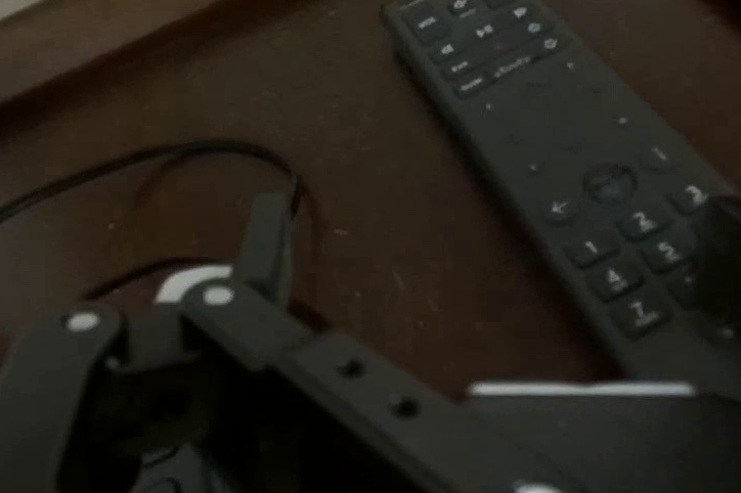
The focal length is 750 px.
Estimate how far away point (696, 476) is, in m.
0.082
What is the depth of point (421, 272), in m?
0.211
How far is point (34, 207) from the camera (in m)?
0.283
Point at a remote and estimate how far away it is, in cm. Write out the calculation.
Pixel: (601, 178)
Endpoints: (535, 244), (684, 138)
Span in the image = √((684 - 535)² + (244 - 138)²) = 183 px
Real span ≈ 4.5 cm
Depth = focal length × real span / span in the image = 750 × 4.5 / 183 = 18.4 cm
